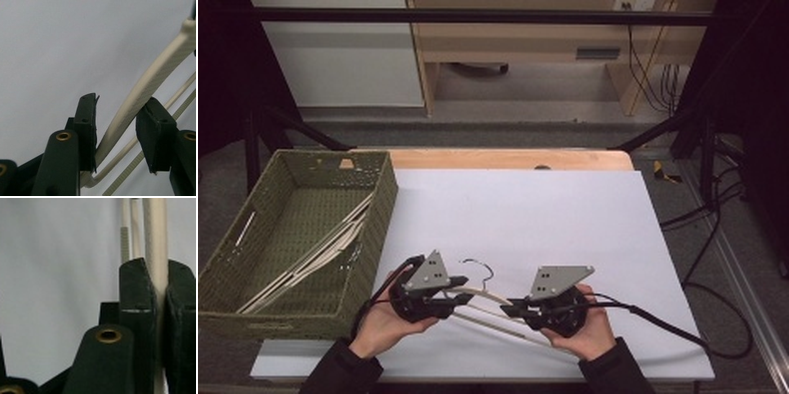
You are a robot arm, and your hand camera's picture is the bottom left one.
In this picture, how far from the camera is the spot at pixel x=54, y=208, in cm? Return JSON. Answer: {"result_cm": 28.5}
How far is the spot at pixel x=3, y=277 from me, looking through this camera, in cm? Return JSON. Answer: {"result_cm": 25.1}
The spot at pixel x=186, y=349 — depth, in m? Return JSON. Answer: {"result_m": 0.076}
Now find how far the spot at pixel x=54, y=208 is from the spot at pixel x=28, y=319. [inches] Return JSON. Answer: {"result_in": 4.3}
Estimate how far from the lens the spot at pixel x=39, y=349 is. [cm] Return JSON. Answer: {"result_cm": 21.7}
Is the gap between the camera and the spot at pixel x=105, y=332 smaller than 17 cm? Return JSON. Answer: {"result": true}
